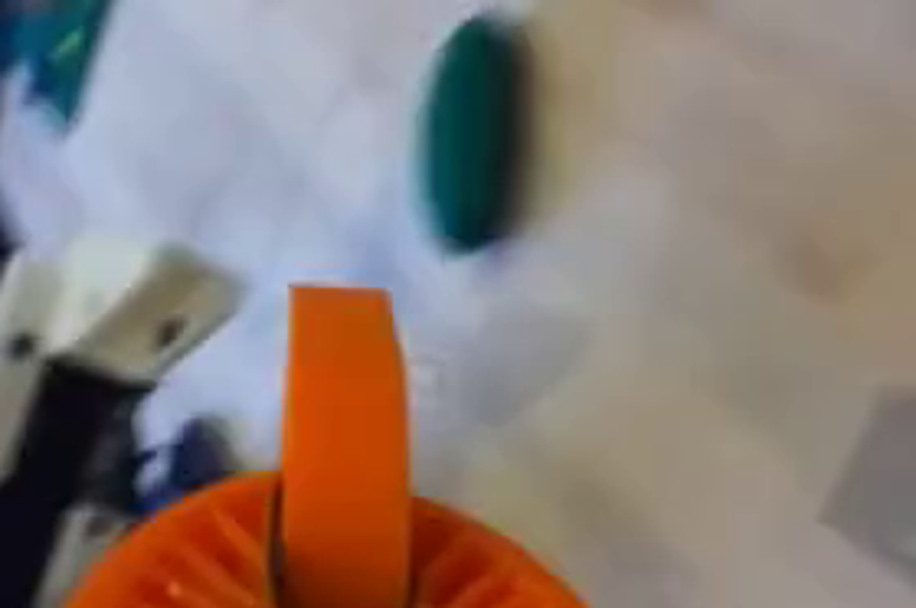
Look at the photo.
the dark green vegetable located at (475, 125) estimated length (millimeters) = 88
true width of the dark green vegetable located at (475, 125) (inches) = 1.7
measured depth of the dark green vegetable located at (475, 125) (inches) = 17.1
